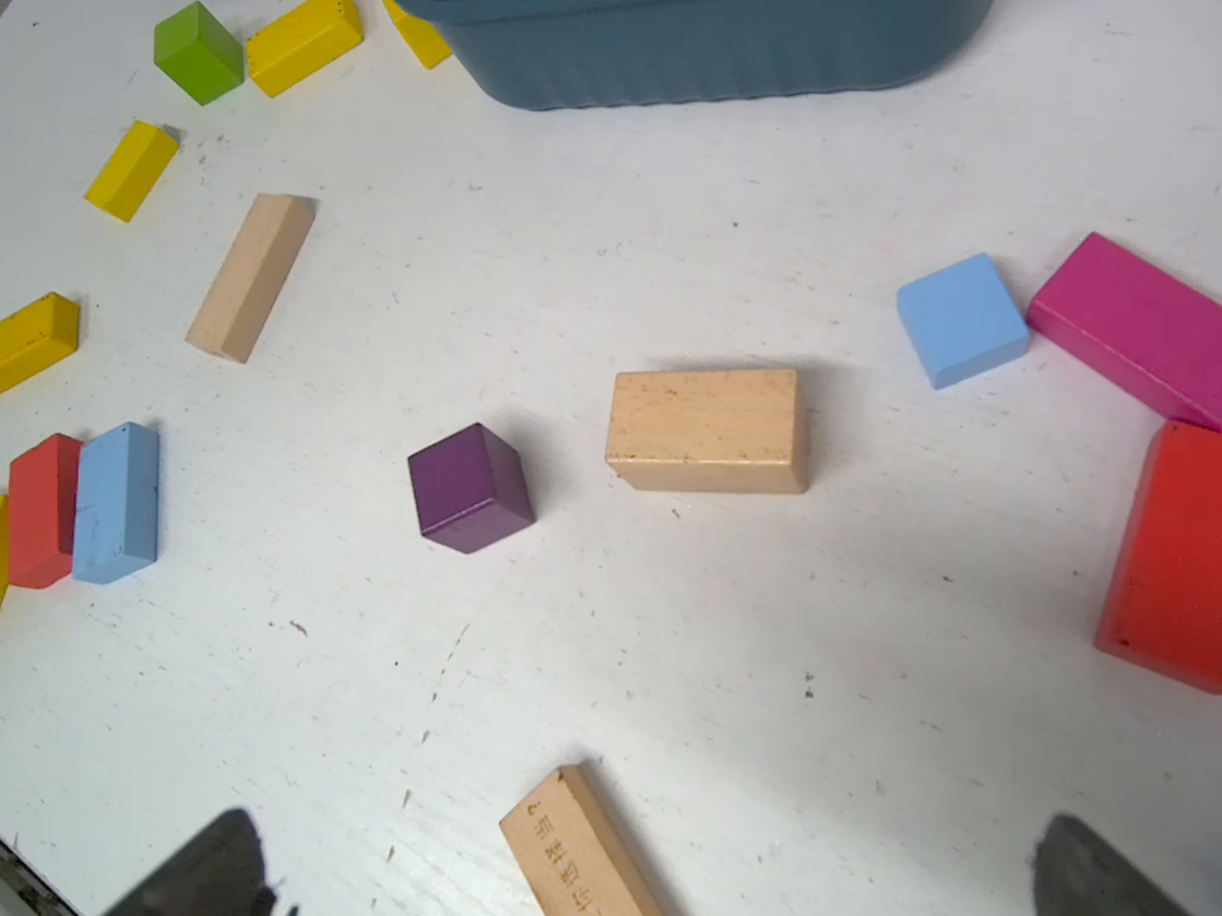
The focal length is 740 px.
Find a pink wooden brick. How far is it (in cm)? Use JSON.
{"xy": [1130, 322], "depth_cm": 21.2}
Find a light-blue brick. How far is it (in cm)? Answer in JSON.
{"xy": [118, 463], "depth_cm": 31.9}
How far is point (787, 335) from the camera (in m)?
0.260
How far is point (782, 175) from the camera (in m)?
0.282
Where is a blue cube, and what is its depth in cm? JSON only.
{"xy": [963, 322], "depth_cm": 22.8}
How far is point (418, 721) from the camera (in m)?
0.255
